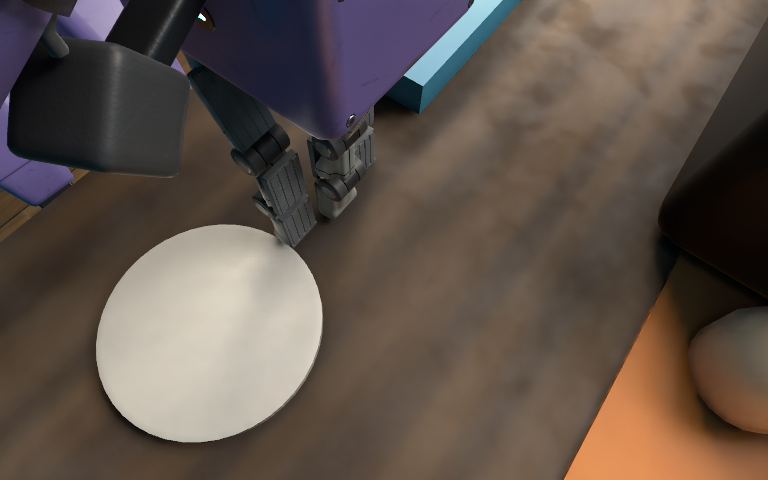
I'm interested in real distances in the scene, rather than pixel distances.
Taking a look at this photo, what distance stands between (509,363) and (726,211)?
0.123 metres

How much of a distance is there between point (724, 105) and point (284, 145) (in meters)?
0.250

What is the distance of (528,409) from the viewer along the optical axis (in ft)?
0.736

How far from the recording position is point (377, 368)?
0.757 feet

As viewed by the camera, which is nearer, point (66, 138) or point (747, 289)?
point (66, 138)

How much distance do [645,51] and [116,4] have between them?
0.601 metres

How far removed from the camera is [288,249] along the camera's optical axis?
25.0 cm

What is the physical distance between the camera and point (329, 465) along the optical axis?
0.694ft

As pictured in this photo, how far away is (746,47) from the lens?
334 millimetres

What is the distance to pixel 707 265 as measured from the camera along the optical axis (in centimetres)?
25.6

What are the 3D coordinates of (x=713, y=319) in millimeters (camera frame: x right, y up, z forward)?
(172, -41, 243)

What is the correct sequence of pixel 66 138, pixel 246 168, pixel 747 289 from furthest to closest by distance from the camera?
pixel 747 289
pixel 246 168
pixel 66 138

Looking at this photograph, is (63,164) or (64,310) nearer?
(63,164)

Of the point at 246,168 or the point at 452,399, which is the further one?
the point at 452,399

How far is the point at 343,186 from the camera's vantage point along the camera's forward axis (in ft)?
0.751

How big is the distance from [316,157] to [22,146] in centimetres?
13.6

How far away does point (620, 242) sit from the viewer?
0.867ft

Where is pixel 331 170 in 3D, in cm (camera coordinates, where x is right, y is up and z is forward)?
(-2.5, 3.3, 22.0)

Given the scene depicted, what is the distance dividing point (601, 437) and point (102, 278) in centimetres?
26.2

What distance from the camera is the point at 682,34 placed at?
33.8 centimetres

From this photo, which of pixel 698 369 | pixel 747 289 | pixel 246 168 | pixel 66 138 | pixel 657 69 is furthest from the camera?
pixel 657 69

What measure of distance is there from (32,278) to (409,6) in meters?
0.243

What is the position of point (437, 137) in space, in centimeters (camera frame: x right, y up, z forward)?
(3.4, 6.4, 29.2)
